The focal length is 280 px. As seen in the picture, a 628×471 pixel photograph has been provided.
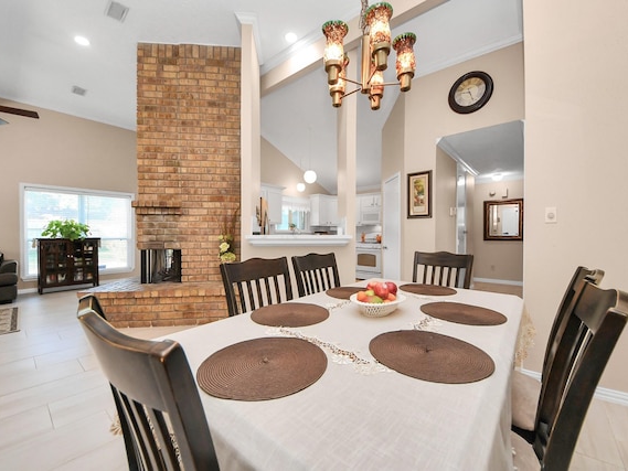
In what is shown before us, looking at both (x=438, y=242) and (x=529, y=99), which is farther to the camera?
(x=438, y=242)

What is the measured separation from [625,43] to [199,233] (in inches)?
152

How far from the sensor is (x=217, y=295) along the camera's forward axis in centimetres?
309

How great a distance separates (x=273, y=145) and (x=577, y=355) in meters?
6.34

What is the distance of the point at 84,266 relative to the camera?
500cm

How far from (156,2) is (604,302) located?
383 cm

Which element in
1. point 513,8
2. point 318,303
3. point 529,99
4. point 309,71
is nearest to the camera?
point 318,303

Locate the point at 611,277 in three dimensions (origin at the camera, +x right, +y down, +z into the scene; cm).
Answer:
(184, 26, 166)

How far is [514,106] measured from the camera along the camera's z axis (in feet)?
9.42

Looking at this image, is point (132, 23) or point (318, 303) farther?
point (132, 23)

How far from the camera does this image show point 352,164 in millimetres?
3002

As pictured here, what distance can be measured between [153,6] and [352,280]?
3334mm

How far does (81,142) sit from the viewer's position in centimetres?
517

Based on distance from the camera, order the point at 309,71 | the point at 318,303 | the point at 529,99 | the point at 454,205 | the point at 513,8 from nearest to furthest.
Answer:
the point at 318,303, the point at 529,99, the point at 513,8, the point at 309,71, the point at 454,205

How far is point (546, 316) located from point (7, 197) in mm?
7063

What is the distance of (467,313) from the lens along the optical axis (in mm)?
1170

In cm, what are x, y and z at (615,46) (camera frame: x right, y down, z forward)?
(182, -114, 163)

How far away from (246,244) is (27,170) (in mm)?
4502

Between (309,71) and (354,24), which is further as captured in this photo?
(309,71)

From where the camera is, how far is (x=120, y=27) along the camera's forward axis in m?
3.05

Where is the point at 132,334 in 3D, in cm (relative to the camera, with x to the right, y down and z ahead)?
(-178, 98, 284)

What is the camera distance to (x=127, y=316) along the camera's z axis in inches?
119

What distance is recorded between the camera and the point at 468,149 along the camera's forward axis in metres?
3.95
